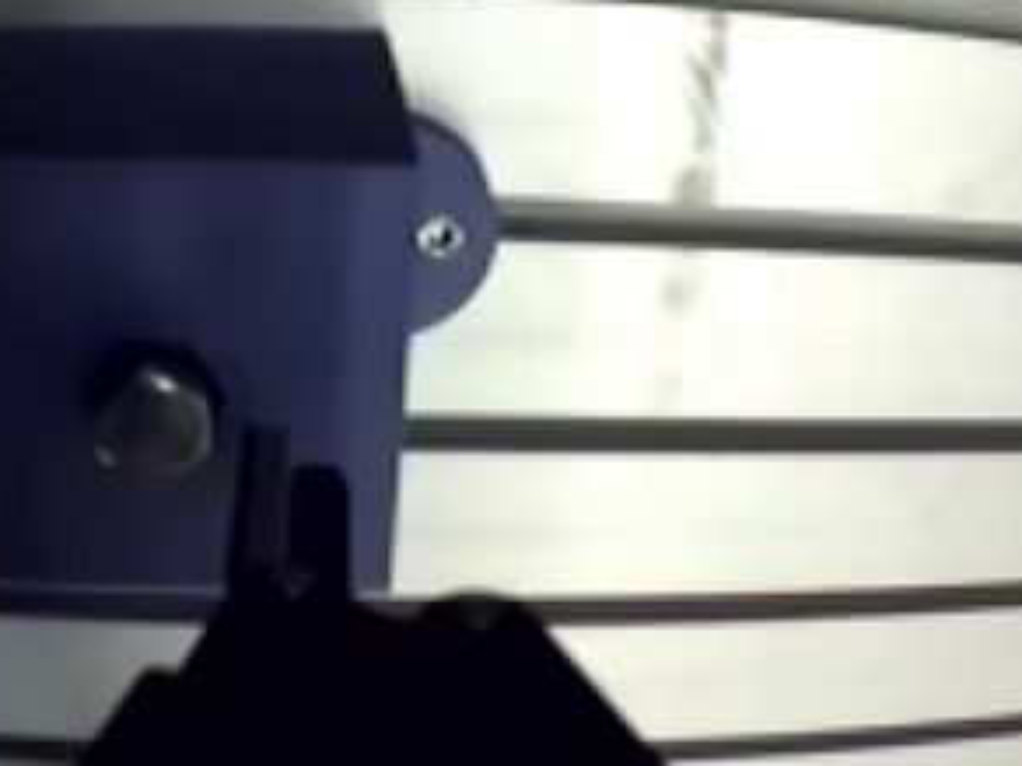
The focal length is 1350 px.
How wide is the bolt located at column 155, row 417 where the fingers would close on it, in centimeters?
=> 1.7 cm
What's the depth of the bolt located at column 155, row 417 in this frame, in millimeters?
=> 189 mm
